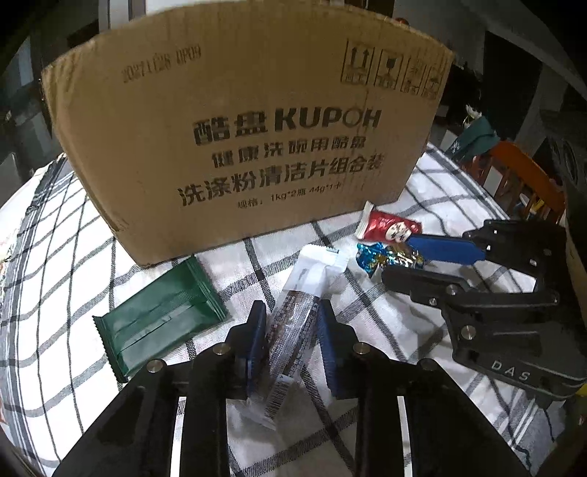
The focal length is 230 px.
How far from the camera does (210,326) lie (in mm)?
123

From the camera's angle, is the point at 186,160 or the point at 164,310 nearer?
the point at 186,160

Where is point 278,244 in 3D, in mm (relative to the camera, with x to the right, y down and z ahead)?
(-9, -3, 165)

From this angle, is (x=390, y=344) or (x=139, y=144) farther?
(x=390, y=344)

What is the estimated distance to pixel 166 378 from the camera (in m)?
0.062

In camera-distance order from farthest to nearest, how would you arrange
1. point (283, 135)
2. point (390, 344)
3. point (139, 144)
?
point (390, 344) > point (283, 135) > point (139, 144)

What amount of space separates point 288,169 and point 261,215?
0.125 feet

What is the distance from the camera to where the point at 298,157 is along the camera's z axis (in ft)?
0.389

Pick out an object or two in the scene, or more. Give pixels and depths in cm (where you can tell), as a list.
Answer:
- foil candy (389, 257): 12.9 cm
- green flat packet (161, 319): 11.5 cm
- long clear-wrapped brown snack bar (294, 323)
- large cardboard box (250, 147): 10.2 cm

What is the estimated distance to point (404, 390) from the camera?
6.1 cm

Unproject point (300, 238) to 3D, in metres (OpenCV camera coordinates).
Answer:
(0.007, -0.008, 0.170)

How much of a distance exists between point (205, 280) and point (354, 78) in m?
0.145

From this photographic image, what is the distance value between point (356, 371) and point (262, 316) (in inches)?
2.12

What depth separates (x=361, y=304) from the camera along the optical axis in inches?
5.56

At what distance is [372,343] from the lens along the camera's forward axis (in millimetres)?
126

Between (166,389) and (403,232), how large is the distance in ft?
0.565

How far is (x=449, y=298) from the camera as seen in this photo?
0.285 feet

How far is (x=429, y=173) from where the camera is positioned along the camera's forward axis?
0.244 meters
